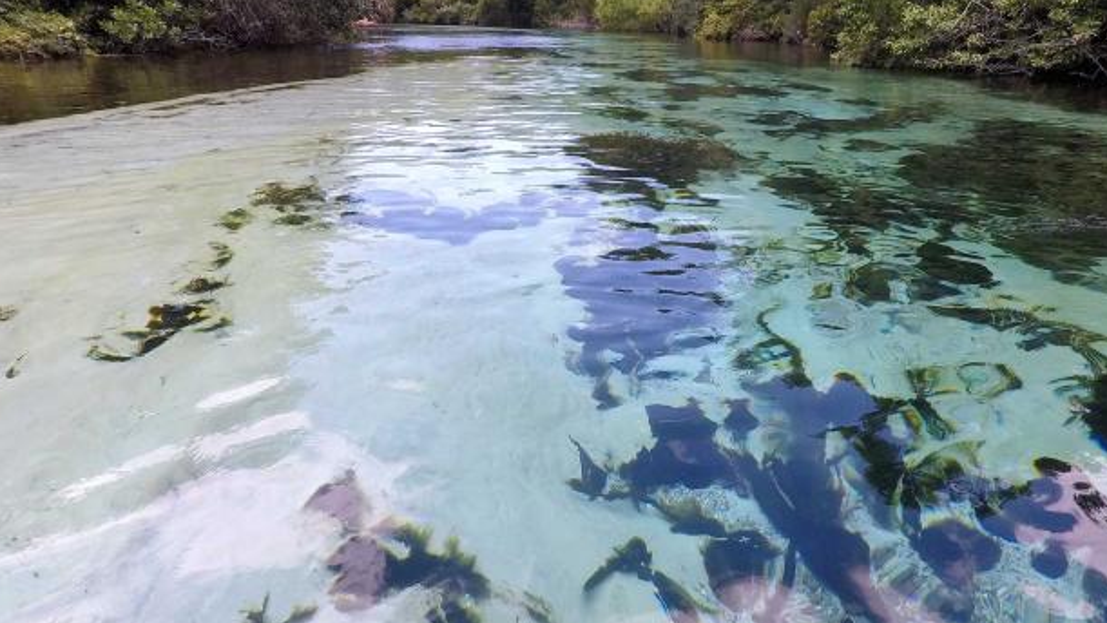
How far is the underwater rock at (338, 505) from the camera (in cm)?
177.7
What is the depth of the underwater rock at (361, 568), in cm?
155.9
